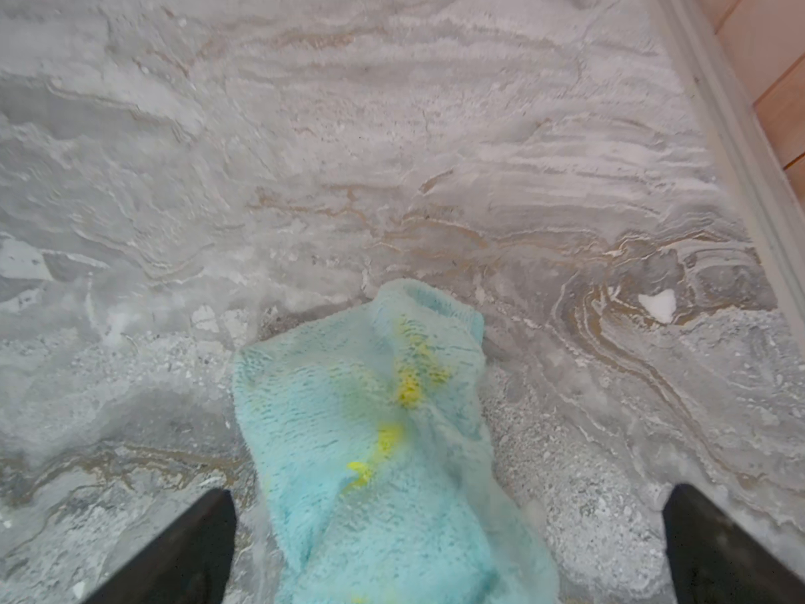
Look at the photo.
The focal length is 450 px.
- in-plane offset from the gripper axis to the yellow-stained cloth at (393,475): 0.028 meters to the left; 0.054 meters down
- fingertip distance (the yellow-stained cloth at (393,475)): 0.081 meters
